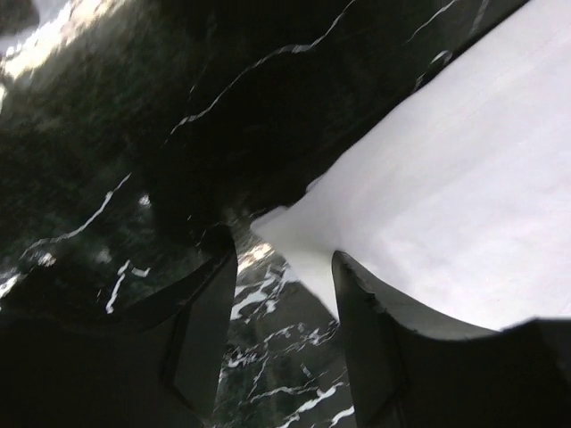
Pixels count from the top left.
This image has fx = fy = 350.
1. Now determine: the spot at pixel (188, 271) or the spot at pixel (25, 229), which is farther from the camera? Reply in plain English.
Looks like the spot at pixel (188, 271).
2. Now determine: the spot at pixel (49, 92) or the spot at pixel (102, 221), which is farther from the camera? Reply in plain English.
Looks like the spot at pixel (102, 221).
3. Now determine: the spot at pixel (538, 180) or the spot at pixel (1, 220), which is farther from the camera? Reply in plain English.
Looks like the spot at pixel (538, 180).
